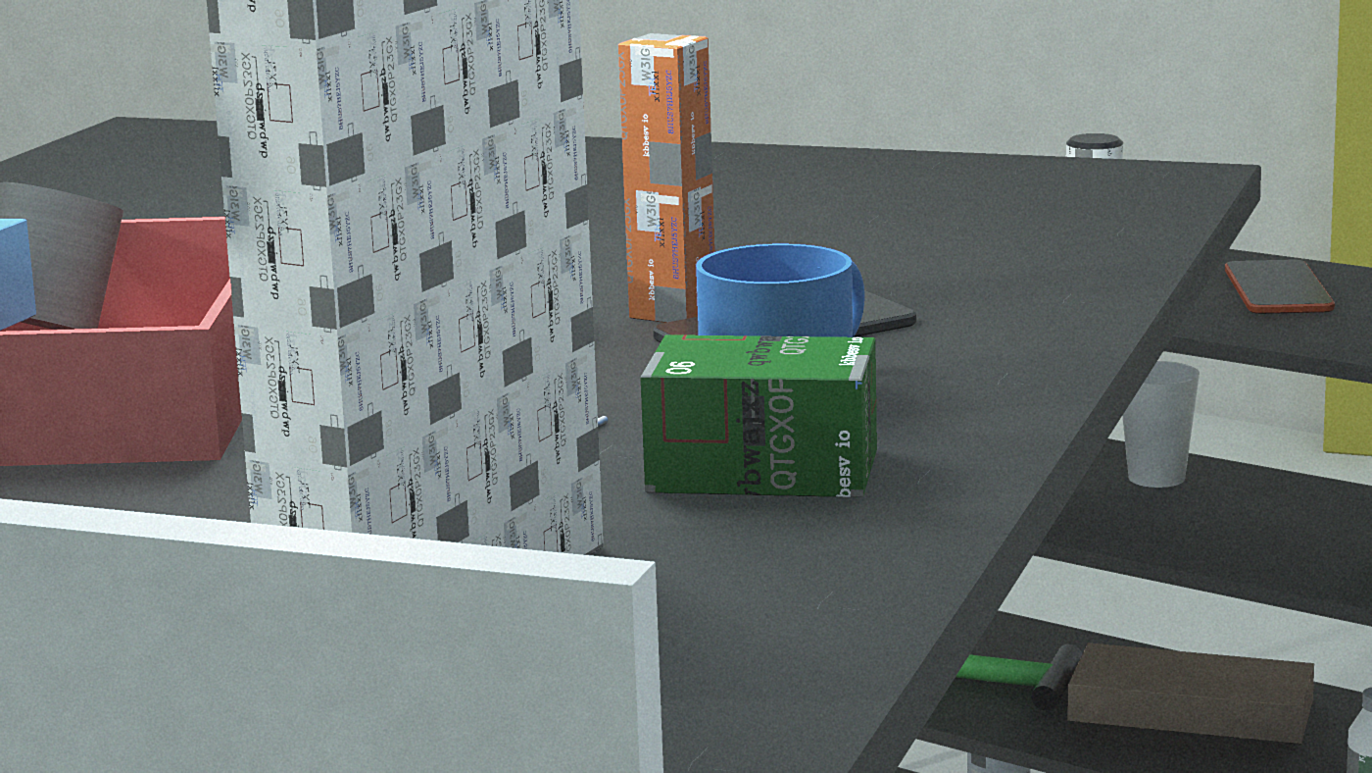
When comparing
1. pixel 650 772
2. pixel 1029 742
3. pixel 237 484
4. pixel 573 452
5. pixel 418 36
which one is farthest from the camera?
pixel 1029 742

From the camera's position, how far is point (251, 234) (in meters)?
1.146

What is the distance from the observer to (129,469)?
4.914 ft

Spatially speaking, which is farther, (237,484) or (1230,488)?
(1230,488)

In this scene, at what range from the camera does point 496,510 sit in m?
1.265

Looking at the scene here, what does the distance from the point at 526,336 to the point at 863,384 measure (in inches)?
8.48

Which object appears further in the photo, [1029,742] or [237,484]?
[1029,742]

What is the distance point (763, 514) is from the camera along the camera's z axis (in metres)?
1.395

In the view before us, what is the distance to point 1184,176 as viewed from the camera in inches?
82.00

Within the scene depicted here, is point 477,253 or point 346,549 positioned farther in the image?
point 477,253

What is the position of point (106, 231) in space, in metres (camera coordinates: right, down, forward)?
(-0.353, -0.094, 1.672)

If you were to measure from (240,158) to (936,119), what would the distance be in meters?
3.418

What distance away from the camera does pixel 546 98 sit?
1.261 metres

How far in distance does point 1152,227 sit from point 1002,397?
1.356 ft

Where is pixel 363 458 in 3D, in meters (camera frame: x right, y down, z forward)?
(-0.137, 0.031, 1.165)

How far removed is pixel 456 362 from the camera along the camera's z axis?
1220mm

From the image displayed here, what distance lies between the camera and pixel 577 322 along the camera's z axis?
130.9 cm

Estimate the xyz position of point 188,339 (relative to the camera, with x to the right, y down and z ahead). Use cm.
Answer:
(-27.0, -2.5, 148.8)

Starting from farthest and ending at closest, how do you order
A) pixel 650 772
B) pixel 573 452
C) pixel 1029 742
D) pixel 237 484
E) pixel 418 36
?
1. pixel 1029 742
2. pixel 237 484
3. pixel 573 452
4. pixel 418 36
5. pixel 650 772

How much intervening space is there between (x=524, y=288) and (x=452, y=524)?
11.5 centimetres

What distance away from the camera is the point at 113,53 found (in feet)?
18.446

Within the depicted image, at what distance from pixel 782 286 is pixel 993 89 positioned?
2.956 meters

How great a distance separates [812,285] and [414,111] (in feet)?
1.322
